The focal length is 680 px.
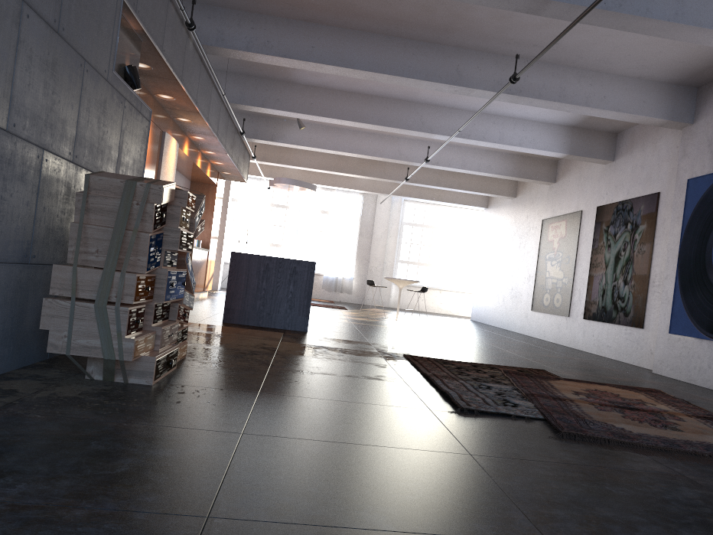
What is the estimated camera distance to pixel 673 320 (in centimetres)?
892

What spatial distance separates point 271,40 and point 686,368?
675 cm

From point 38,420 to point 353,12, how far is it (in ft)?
21.5

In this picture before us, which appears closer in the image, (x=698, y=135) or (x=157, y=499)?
(x=157, y=499)

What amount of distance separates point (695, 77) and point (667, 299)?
2.97 m

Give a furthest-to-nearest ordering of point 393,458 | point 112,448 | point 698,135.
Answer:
1. point 698,135
2. point 393,458
3. point 112,448

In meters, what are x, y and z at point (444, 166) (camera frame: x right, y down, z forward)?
(1.92, -2.20, 14.73)

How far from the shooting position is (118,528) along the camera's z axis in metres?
1.93

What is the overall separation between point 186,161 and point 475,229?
45.4 feet

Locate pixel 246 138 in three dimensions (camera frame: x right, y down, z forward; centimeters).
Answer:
(-232, -272, 1455)

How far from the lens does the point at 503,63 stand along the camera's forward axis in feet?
29.3

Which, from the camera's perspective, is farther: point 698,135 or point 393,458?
point 698,135

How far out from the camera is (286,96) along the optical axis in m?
11.6

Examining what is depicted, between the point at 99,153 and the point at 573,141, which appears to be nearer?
the point at 99,153

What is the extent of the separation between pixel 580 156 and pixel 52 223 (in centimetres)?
973

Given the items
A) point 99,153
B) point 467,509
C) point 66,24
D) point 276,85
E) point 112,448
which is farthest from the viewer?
point 276,85

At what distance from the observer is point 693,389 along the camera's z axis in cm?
766

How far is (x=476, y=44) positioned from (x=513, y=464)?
6.74 meters

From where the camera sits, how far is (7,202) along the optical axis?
3787 mm

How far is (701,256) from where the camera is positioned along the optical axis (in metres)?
8.45

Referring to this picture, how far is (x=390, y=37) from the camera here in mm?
8817

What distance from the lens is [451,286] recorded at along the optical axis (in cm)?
2360

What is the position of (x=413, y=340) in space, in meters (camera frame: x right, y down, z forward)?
(0.85, 1.08, 10.02)
